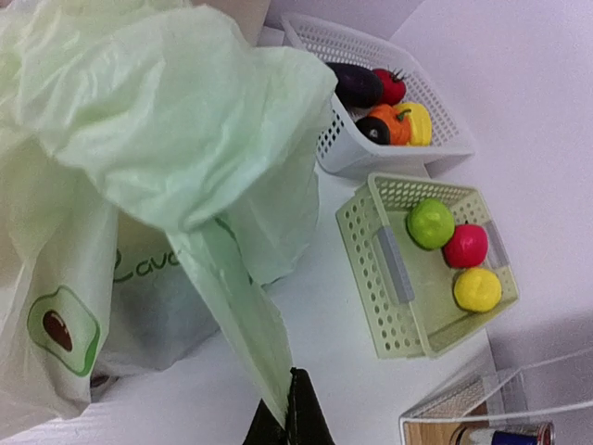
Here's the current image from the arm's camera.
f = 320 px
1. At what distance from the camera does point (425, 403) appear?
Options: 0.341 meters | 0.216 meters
0.341 meters
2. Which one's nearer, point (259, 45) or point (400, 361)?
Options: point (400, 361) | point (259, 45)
point (400, 361)
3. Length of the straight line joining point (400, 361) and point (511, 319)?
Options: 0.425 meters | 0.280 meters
0.280 meters
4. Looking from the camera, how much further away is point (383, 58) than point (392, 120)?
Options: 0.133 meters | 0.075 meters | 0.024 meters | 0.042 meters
0.075 meters
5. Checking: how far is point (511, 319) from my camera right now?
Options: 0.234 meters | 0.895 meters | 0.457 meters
0.457 meters
